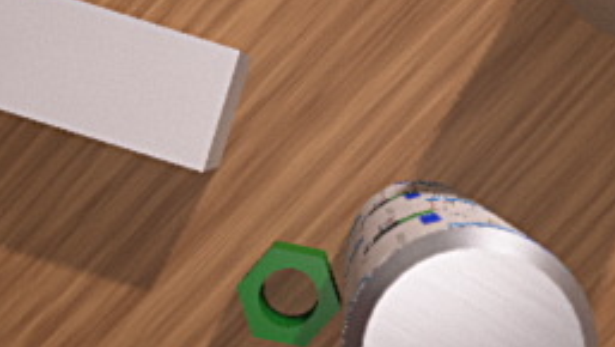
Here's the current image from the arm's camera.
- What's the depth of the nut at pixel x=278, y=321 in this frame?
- 11.2 inches
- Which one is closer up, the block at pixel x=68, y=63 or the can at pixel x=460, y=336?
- the can
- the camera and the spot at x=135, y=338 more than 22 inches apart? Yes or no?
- no
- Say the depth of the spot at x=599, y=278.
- 11.3 inches
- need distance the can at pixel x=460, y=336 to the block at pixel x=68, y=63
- 6.5 inches
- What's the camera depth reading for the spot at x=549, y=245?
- 11.3 inches
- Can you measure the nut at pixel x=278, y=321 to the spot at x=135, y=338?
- 2.2 inches
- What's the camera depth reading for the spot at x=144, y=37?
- 10.3 inches
